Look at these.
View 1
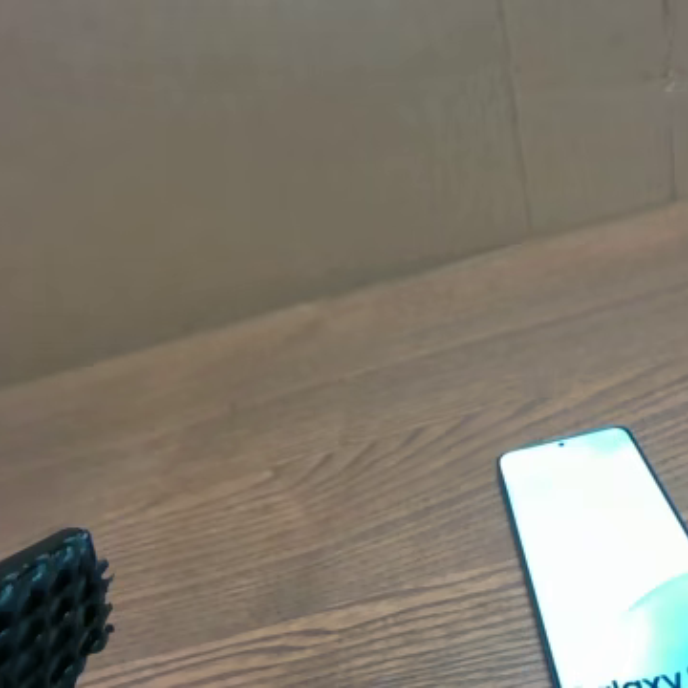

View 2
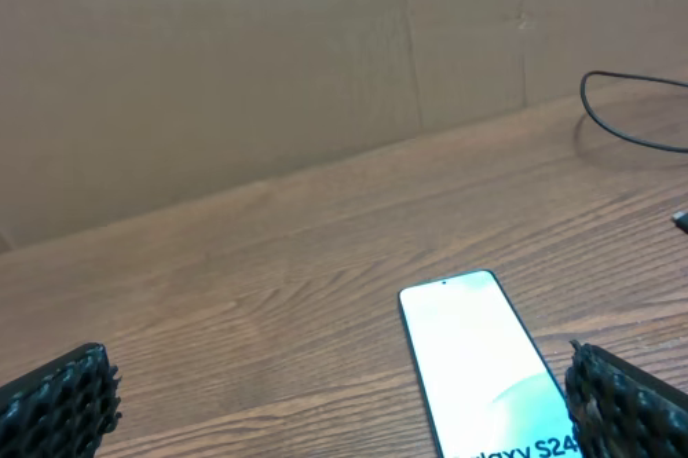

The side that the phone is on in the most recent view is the right.
